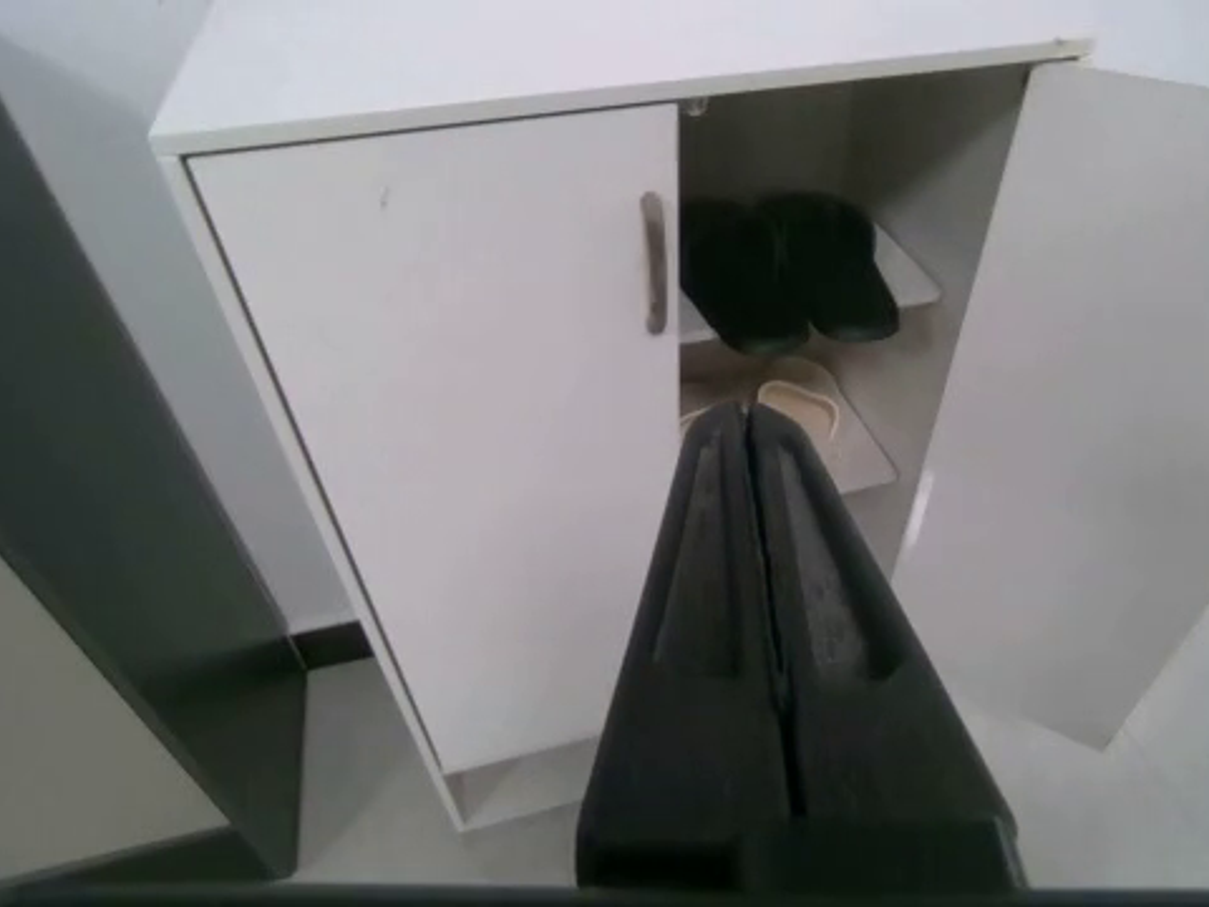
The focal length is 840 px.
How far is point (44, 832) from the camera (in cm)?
69.6
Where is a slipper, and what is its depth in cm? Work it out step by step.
Position in the image: (834, 285)
Opposite edges: (779, 281), (871, 254)
Size in the image = sqrt((871 - 779)**2 + (281 - 254)**2) = 96 px
Physical size ~ 7.7 cm
Depth = focal length * physical size / size in the image = 840 * 7.7 / 96 = 67.4 cm
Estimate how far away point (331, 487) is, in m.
0.53
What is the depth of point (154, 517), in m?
0.70
